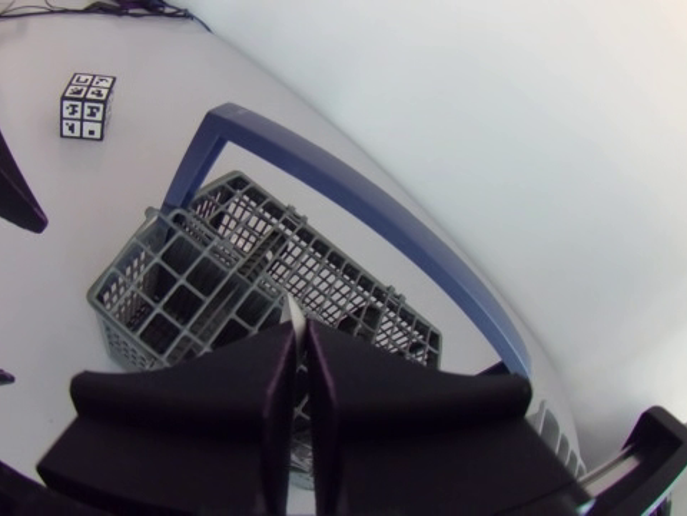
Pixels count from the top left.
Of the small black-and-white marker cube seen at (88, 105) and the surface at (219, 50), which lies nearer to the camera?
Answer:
Looks like the small black-and-white marker cube seen at (88, 105).
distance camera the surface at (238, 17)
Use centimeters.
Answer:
Its depth is about 55.6 cm.
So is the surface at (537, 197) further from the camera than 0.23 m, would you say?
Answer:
Yes
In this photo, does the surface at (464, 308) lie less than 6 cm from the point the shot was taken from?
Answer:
No
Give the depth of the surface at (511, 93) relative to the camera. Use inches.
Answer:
It's about 17.8 in away.
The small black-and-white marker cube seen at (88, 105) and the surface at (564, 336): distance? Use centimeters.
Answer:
It comes to 96.6 cm.
